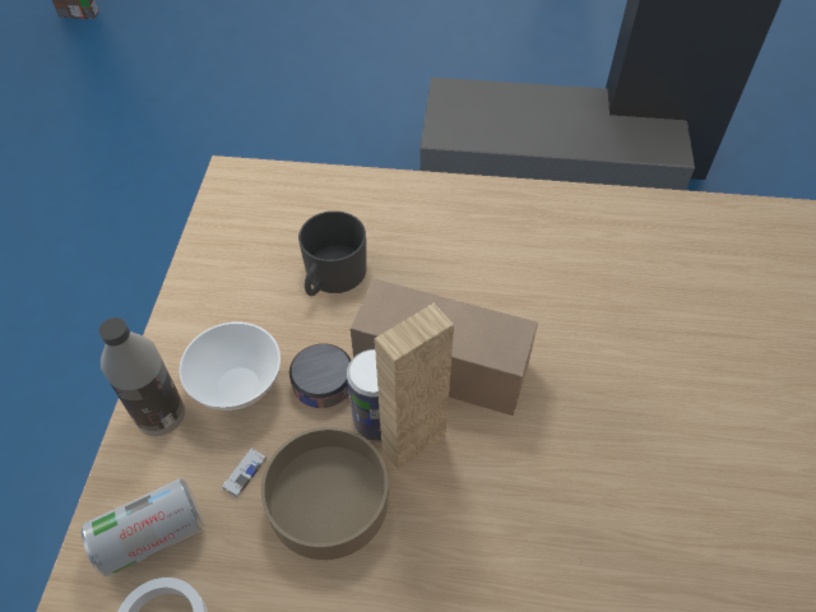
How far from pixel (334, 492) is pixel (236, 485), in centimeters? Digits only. 12.2
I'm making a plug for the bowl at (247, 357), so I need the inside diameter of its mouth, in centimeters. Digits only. 12.5
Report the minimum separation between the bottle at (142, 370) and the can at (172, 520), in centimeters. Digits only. 9.0
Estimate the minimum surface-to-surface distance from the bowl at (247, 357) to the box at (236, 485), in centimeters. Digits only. 5.2
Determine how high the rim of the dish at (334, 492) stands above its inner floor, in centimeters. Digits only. 4.5
